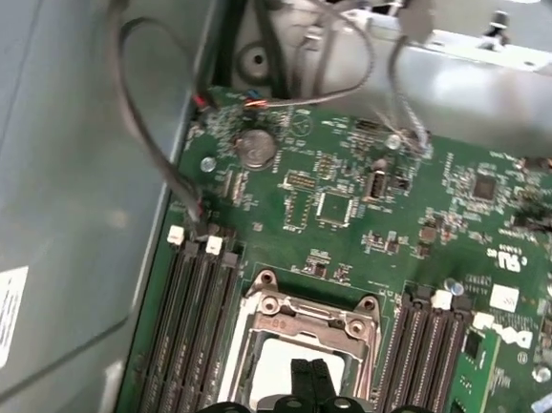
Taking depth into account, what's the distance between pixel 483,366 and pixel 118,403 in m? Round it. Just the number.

0.19

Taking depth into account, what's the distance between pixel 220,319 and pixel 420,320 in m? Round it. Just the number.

0.10

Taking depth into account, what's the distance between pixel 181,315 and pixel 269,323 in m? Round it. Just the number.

0.05

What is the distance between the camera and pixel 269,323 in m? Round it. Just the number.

0.20

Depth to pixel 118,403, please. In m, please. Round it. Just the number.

0.21

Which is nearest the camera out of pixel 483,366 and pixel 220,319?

pixel 483,366

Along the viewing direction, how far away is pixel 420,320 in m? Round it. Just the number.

0.19

